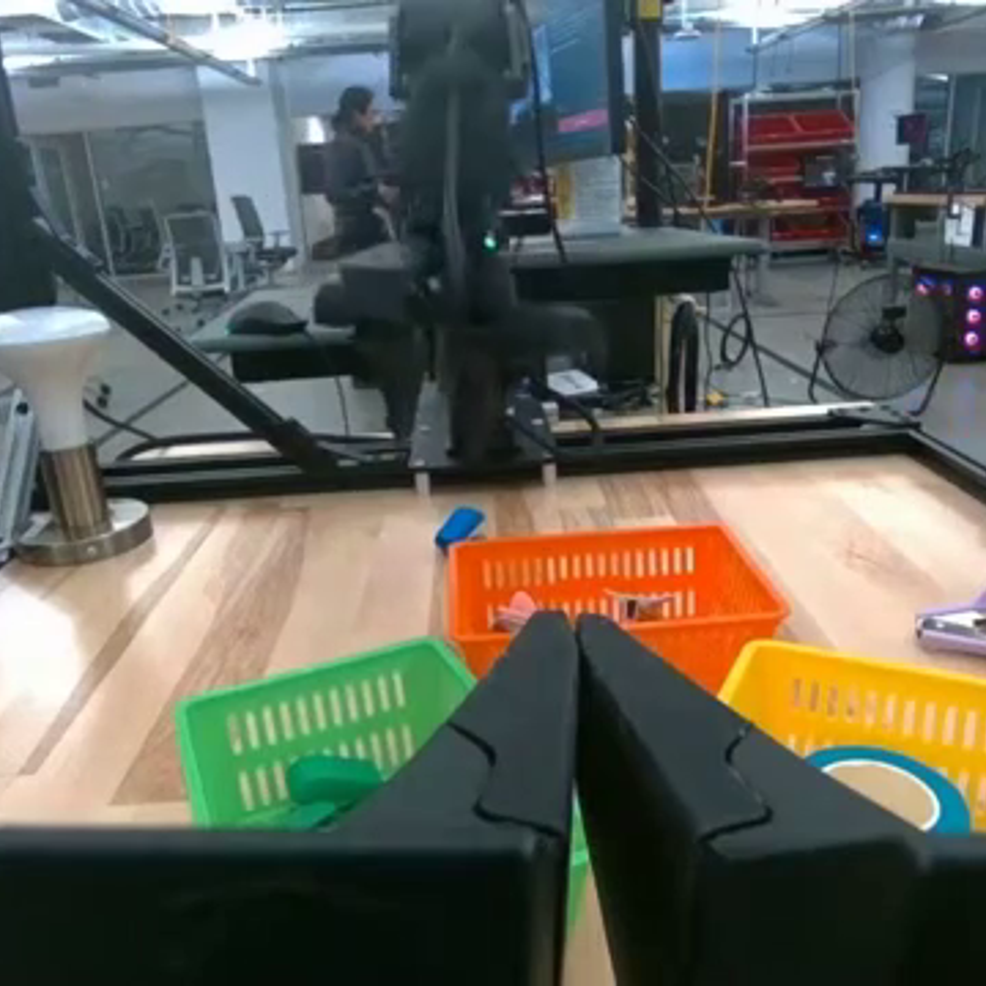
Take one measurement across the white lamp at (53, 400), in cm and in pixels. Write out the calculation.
True size ≈ 18.0 cm
Edge pixels: (35, 312), (87, 561)
Apparent size = sqrt((87 - 35)^2 + (561 - 312)^2) = 254 px
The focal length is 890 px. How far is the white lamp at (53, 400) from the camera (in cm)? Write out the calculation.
Depth = focal length * true size / apparent size = 890 * 18.0 / 254 = 63.1 cm
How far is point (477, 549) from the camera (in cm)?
48.5
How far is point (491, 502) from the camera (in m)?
0.712
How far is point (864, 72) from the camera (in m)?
4.011
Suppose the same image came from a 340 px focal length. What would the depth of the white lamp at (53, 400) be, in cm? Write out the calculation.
Depth = focal length * true size / apparent size = 340 * 18.0 / 254 = 24.1 cm
